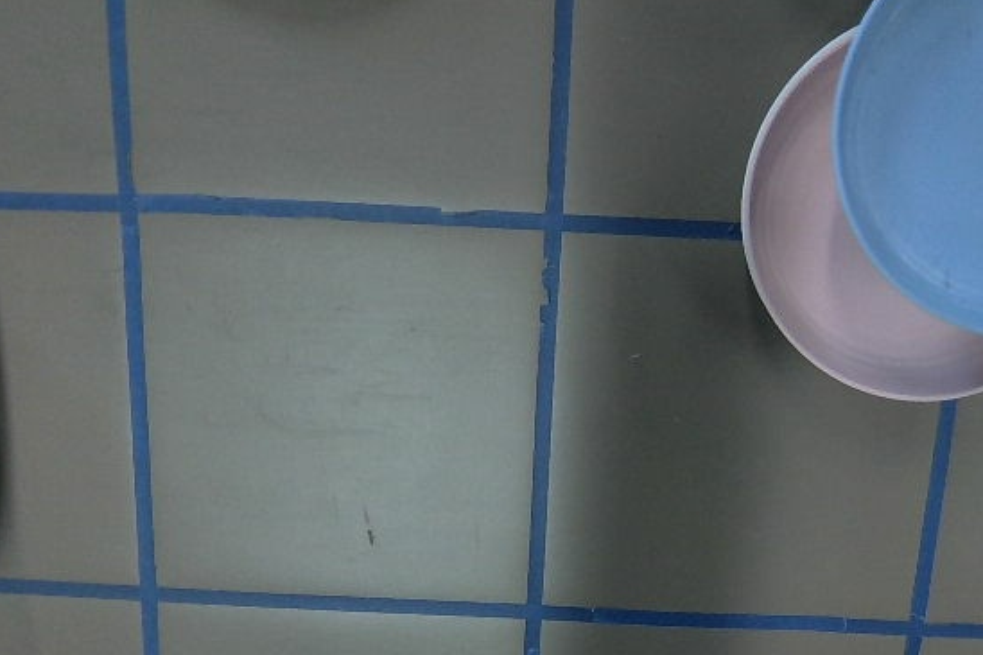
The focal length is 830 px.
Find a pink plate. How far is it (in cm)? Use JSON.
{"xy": [833, 304], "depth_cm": 47.4}
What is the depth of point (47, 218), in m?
0.48
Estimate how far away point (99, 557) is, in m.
0.52
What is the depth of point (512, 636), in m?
0.53
